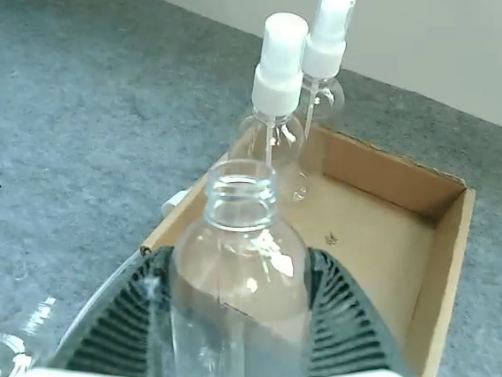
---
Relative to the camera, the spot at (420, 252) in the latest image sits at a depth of 0.270 m.
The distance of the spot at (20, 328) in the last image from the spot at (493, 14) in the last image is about 0.414 m.
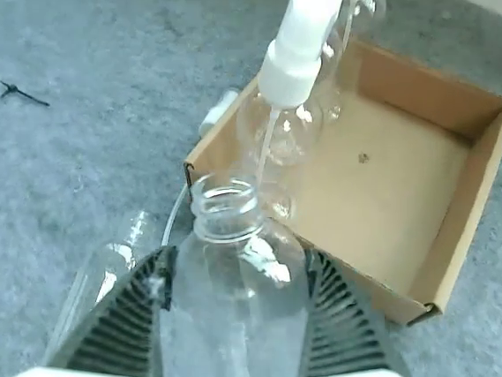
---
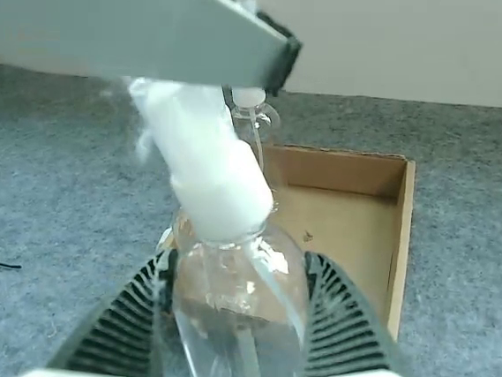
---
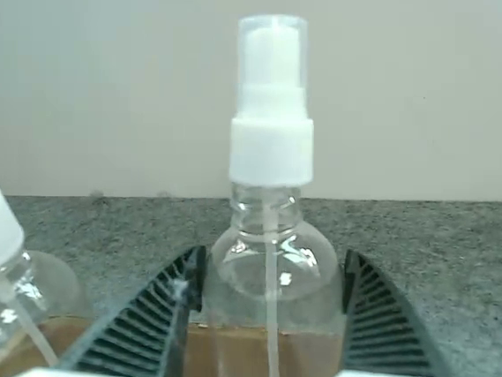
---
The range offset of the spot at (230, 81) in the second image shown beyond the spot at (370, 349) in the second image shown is 0.232 m.
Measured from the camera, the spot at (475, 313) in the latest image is 0.197 m away.
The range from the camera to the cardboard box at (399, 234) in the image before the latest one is 0.260 m.
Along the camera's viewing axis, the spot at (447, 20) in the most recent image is 0.224 m out.
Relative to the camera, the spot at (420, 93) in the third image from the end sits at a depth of 0.282 m.
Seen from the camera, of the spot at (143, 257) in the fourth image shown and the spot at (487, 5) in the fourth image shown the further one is the spot at (143, 257) in the fourth image shown.
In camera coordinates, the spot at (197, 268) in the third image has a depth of 0.113 m.
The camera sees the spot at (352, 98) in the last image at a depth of 0.259 m.
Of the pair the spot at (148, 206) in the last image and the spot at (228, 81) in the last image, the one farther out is the spot at (148, 206) in the last image.
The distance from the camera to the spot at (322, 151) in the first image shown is 0.283 m.
